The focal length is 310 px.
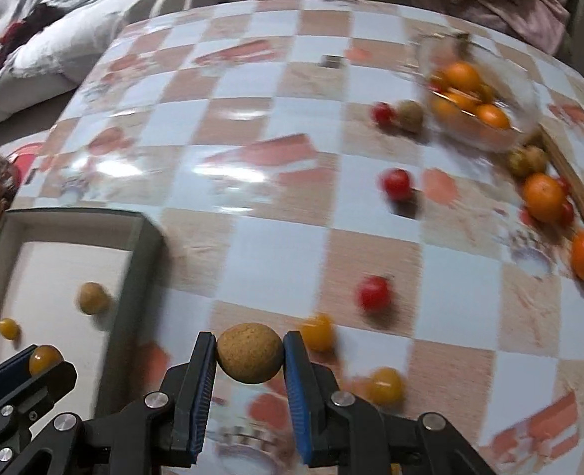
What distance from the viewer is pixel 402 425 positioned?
0.218 ft

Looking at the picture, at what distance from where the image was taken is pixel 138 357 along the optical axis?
0.611 ft

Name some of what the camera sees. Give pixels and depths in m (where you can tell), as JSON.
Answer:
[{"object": "tray", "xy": [140, 243], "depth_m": 0.190}, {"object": "glass bowl", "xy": [514, 92]}, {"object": "checkered table", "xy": [255, 133], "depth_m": 0.252}, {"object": "brown longan", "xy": [249, 352], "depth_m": 0.104}]

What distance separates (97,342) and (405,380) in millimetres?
221

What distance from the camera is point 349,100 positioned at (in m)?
0.258

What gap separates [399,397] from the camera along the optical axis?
14.7cm

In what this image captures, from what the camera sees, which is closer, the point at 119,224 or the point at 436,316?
the point at 436,316

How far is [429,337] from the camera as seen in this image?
174 millimetres

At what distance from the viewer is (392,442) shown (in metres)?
0.061

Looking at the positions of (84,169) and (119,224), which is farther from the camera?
(84,169)

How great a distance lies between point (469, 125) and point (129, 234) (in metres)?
0.287

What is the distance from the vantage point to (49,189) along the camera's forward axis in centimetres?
26.9

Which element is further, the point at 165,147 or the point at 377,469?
the point at 165,147

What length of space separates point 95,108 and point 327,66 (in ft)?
0.956

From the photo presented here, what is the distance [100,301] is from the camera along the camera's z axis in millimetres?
188

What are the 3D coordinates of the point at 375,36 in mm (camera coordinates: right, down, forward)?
(108, -239, 301)

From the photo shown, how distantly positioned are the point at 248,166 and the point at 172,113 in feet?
0.392

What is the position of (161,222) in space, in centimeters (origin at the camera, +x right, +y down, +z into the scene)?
(-10.2, -1.3, 22.8)
